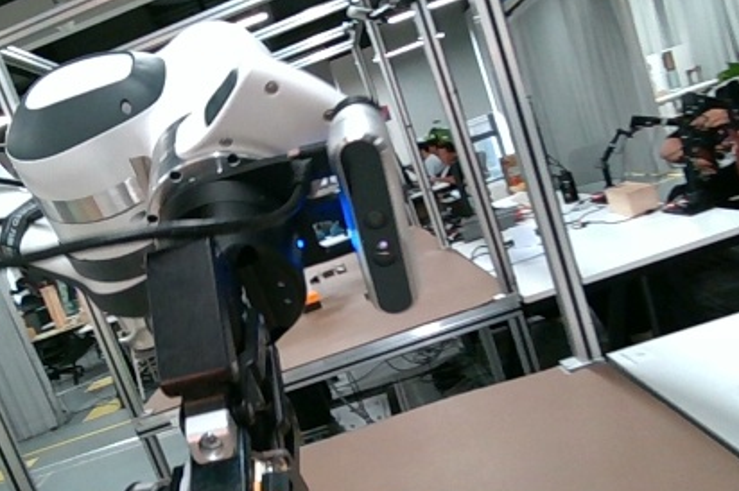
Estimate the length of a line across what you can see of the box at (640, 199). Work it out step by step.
True size ≈ 18.9 cm
Edges: (607, 199), (659, 199)
Apparent size = 659 − 607 = 52 px
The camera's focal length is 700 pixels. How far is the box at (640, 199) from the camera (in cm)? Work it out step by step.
Depth = focal length × true size ÷ apparent size = 700 × 18.9 ÷ 52 = 254.4 cm
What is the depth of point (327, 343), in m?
2.19
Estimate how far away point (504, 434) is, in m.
1.14
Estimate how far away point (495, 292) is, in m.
2.07
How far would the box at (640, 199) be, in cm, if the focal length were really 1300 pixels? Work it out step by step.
Depth = focal length × true size ÷ apparent size = 1300 × 18.9 ÷ 52 = 472.5 cm
